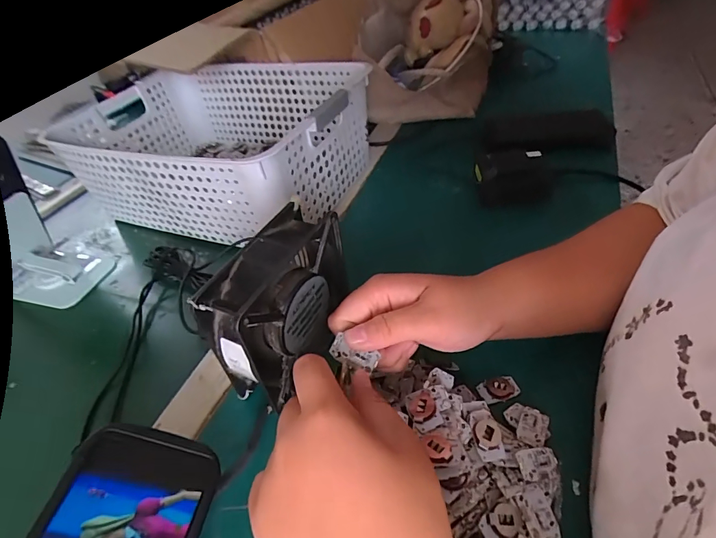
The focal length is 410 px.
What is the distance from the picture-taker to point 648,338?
0.225 metres

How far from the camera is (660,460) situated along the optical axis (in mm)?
202

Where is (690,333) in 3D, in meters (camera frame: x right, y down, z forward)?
(0.163, 0.031, 0.200)

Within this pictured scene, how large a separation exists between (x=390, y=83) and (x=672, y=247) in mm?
422

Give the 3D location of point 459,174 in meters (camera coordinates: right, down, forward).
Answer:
(0.127, -0.117, 0.507)

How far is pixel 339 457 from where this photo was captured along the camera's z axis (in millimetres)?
169

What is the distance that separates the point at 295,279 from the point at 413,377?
0.387 feet

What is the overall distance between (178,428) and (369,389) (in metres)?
0.180

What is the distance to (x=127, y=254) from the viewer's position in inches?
19.97

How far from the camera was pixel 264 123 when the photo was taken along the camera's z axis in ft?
2.105

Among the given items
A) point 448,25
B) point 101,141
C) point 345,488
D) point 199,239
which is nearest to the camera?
point 345,488

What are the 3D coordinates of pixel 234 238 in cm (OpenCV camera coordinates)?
(-13.9, -3.4, 46.0)

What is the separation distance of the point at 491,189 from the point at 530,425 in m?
0.274

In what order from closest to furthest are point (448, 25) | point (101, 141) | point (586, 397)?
point (586, 397)
point (101, 141)
point (448, 25)

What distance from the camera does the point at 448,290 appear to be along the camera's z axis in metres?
0.256

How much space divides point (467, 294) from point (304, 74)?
1.416 ft

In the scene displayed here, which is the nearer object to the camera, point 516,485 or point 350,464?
point 350,464

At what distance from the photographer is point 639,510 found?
0.200 m

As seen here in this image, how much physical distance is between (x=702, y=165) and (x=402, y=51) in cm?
45.3

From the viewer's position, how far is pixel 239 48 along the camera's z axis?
1.938 feet

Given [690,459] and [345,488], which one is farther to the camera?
[690,459]

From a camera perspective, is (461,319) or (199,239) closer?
(461,319)

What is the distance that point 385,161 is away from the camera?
56.3 cm
